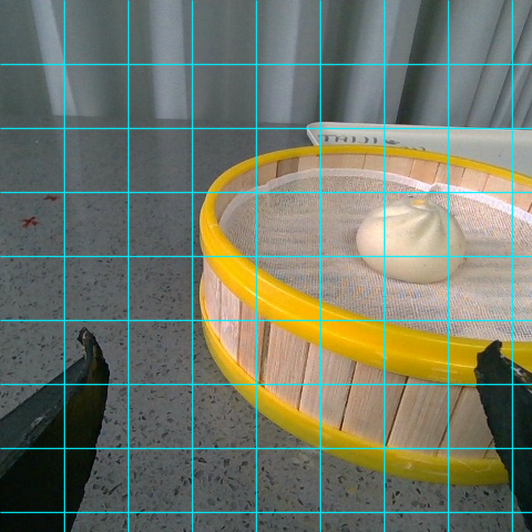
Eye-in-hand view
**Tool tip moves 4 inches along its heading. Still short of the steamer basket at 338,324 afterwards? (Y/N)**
N.

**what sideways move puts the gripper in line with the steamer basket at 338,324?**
0.9 inches to the right.

